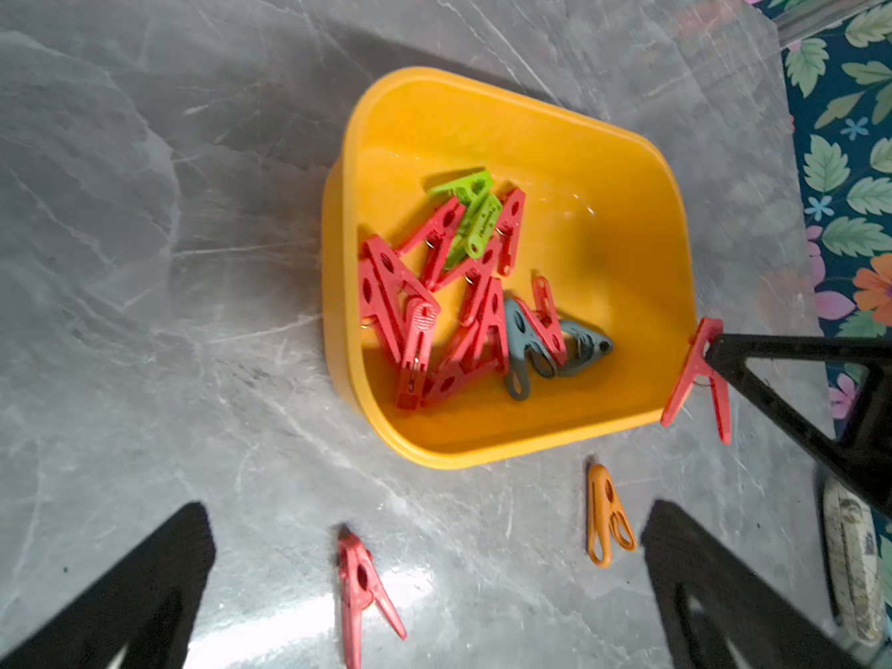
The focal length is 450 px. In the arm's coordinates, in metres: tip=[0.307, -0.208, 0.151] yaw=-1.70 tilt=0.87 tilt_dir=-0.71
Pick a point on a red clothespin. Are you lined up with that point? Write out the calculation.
Red clothespin: at (362, 587)
Going straight down, the gripper lands at: (276, 447)
Error right in the picture ≈ 0.042 m
Error up in the picture ≈ -0.062 m
Picture right, in the arm's axes = (cos(yaw), sin(yaw)) = (cos(-1.70), sin(-1.70)) = (-0.129, -0.992)
Picture up, in the arm's axes = (-sin(yaw), cos(yaw)) = (0.992, -0.129)
Move = error right · picture right + error up · picture up = 0.042 · (-0.129, -0.992) + (-0.062) · (0.992, -0.129) = (-0.067, -0.034) m
Goal = tip + move = (0.307, -0.208) + (-0.067, -0.034) = (0.240, -0.242) m
Length of the move = √((-0.067)² + (-0.034)²) = 0.075 m
Lined up (within 0.02 m)? 0.075 ≥ 0.02, so no
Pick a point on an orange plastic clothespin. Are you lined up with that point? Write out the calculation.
Orange plastic clothespin: at (607, 517)
Going straight down, the gripper lands at: (276, 447)
Error right in the picture ≈ 0.215 m
Error up in the picture ≈ -0.056 m
Picture right, in the arm's axes = (cos(yaw), sin(yaw)) = (cos(-1.70), sin(-1.70)) = (-0.129, -0.992)
Picture up, in the arm's axes = (-sin(yaw), cos(yaw)) = (0.992, -0.129)
Move = error right · picture right + error up · picture up = 0.215 · (-0.129, -0.992) + (-0.056) · (0.992, -0.129) = (-0.083, -0.206) m
Goal = tip + move = (0.307, -0.208) + (-0.083, -0.206) = (0.224, -0.414) m
Length of the move = √((-0.083)² + (-0.206)²) = 0.222 m
Lined up (within 0.02 m)? 0.222 ≥ 0.02, so no
